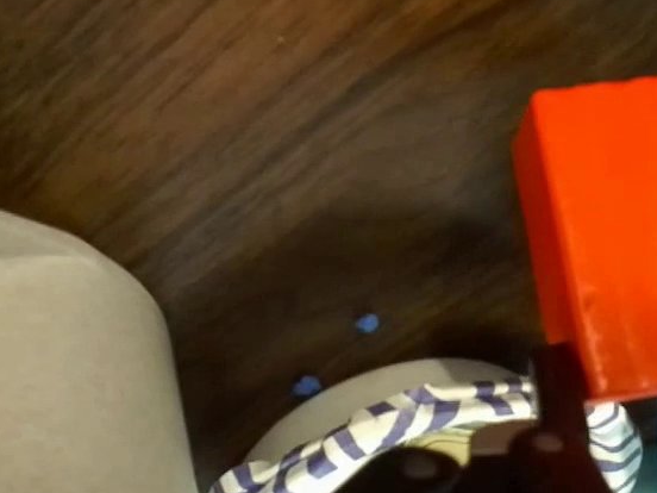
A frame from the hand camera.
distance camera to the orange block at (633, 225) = 15.7 cm
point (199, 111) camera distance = 18.8 cm
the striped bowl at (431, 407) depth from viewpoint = 21.0 cm
